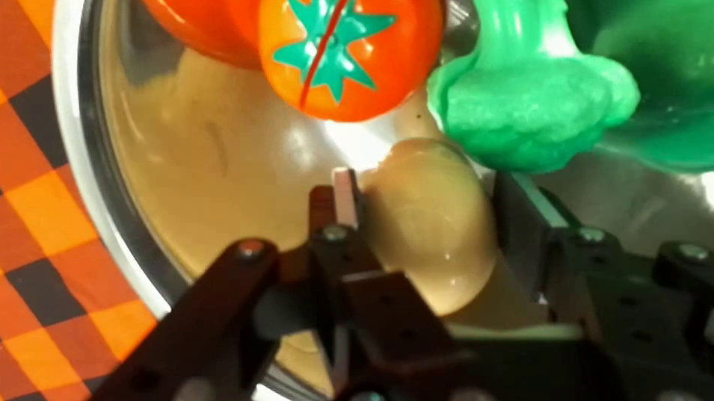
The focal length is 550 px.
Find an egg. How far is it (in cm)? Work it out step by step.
Position in the image: (432, 226)
Edges: (377, 167), (490, 274)
Span in the image = √((490 − 377)² + (274 − 167)²) = 156 px
Physical span ≈ 4.2 cm
Distance = focal length × physical span ÷ span in the image = 550 × 4.2 ÷ 156 = 14.8 cm
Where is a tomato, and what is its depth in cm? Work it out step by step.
Position in the image: (351, 27)
Edges: (259, 27), (442, 27)
Span in the image = 442 − 259 = 183 px
Physical span ≈ 5.6 cm
Distance = focal length × physical span ÷ span in the image = 550 × 5.6 ÷ 183 = 16.8 cm
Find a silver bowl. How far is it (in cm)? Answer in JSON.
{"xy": [66, 46], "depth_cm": 14.6}
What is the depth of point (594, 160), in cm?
18.9
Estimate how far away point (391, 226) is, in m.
0.147
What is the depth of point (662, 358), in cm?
8.2
